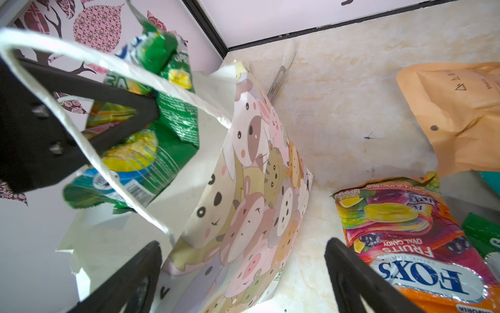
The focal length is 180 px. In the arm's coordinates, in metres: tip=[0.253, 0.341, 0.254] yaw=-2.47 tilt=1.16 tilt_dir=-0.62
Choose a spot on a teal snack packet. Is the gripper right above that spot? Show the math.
Teal snack packet: pixel (146, 161)
Going straight down, the gripper lands at: (326, 267)
Offset right in the image ~ -0.049 m
Offset up in the image ~ 0.048 m
Image right, in the arm's axes = (cos(yaw), sin(yaw)) = (cos(-2.47), sin(-2.47)) = (-0.783, -0.622)
Image up, in the arm's axes = (-sin(yaw), cos(yaw)) = (0.622, -0.783)
Move = offset right * image right + offset up * image up = -0.049 * (-0.783, -0.622) + 0.048 * (0.622, -0.783) = (0.068, -0.007) m
New position = tip + move = (0.253, 0.341) + (0.068, -0.007) = (0.321, 0.334) m
Length of the move = sqrt(0.068**2 + (-0.007)**2) = 0.068 m
Lined up (within 0.02 m)? 0.068 >= 0.02, so no
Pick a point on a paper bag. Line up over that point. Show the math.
Paper bag: pixel (448, 94)
Going straight down, the gripper lands at: (326, 267)
Offset right in the image ~ 0.200 m
Offset up in the image ~ 0.158 m
Image right, in the arm's axes = (cos(yaw), sin(yaw)) = (cos(-2.47), sin(-2.47)) = (-0.783, -0.622)
Image up, in the arm's axes = (-sin(yaw), cos(yaw)) = (0.622, -0.783)
Move = offset right * image right + offset up * image up = 0.200 * (-0.783, -0.622) + 0.158 * (0.622, -0.783) = (-0.058, -0.248) m
New position = tip + move = (0.253, 0.341) + (-0.058, -0.248) = (0.195, 0.093) m
Length of the move = sqrt((-0.058)**2 + (-0.248)**2) = 0.255 m
Lined up to begin with (within 0.02 m)? 0.255 >= 0.02, so no
